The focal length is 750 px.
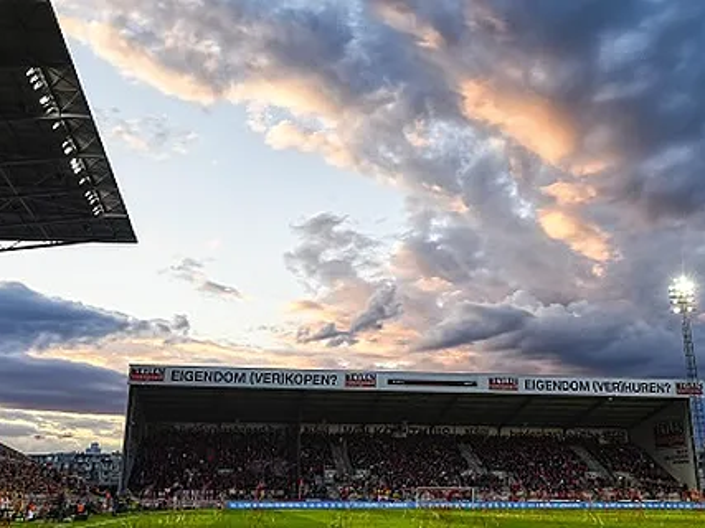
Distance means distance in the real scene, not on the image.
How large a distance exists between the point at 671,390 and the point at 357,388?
28.7 meters

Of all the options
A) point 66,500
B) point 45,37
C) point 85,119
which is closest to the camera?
point 45,37

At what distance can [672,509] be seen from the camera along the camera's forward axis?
160 feet

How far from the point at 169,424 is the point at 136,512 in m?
24.2

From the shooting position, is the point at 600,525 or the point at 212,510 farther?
the point at 212,510

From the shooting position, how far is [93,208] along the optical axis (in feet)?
86.8

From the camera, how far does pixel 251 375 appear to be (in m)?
61.7

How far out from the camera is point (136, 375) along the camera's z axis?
197ft

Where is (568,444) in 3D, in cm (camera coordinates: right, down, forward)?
(2194, 1834, 7505)

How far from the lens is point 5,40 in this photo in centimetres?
1793

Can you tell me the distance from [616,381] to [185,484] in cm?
3802

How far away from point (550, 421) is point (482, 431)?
689 cm

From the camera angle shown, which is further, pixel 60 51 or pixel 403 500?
pixel 403 500

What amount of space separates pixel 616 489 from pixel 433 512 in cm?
3117

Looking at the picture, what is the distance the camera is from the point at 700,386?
6705cm

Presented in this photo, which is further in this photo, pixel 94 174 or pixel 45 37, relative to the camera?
pixel 94 174

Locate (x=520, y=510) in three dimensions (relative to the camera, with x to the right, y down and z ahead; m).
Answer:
(10.69, 15.66, 47.12)

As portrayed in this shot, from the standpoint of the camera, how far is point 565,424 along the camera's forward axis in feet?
249

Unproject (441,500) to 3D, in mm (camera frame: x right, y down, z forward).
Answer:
(7027, 18596, 58677)

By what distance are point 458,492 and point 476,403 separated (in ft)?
30.7

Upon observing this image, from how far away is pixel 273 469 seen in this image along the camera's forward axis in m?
66.0

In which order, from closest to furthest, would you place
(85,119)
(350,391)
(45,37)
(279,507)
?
1. (45,37)
2. (85,119)
3. (279,507)
4. (350,391)

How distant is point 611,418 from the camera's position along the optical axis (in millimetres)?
74291
